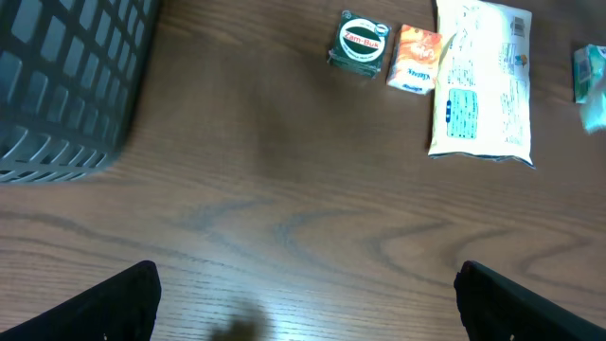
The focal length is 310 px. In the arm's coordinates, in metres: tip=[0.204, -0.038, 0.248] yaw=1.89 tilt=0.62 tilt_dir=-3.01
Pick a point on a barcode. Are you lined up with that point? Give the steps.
Barcode: pixel (518, 22)
Where the gripper would land if it went straight down: (273, 235)
Error right in the picture ~ 0.295 m
Error up in the picture ~ 0.262 m
Picture right, in the arm's axes = (cos(yaw), sin(yaw)) = (cos(1.89), sin(1.89)) = (-0.314, 0.949)
Picture up, in the arm's axes = (-sin(yaw), cos(yaw)) = (-0.949, -0.314)
Move = error right * picture right + error up * picture up = 0.295 * (-0.314, 0.949) + 0.262 * (-0.949, -0.314) = (-0.341, 0.198) m
Target = tip + move = (0.204, -0.038) + (-0.341, 0.198) = (-0.137, 0.160) m
Distance to move = sqrt((-0.341)**2 + 0.198**2) = 0.394 m
Lined up (within 0.02 m)? 0.394 >= 0.02, so no
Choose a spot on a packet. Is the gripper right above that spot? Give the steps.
Packet: pixel (483, 81)
Where the gripper would land if it went straight down: (273, 235)
Error right in the picture ~ 0.243 m
Error up in the picture ~ 0.182 m
Picture right, in the arm's axes = (cos(yaw), sin(yaw)) = (cos(1.89), sin(1.89)) = (-0.314, 0.949)
Picture up, in the arm's axes = (-sin(yaw), cos(yaw)) = (-0.949, -0.314)
Move = error right * picture right + error up * picture up = 0.243 * (-0.314, 0.949) + 0.182 * (-0.949, -0.314) = (-0.249, 0.173) m
Target = tip + move = (0.204, -0.038) + (-0.249, 0.173) = (-0.045, 0.135) m
Distance to move = sqrt((-0.249)**2 + 0.173**2) = 0.303 m
Lined up (within 0.02 m)? 0.303 >= 0.02, so no
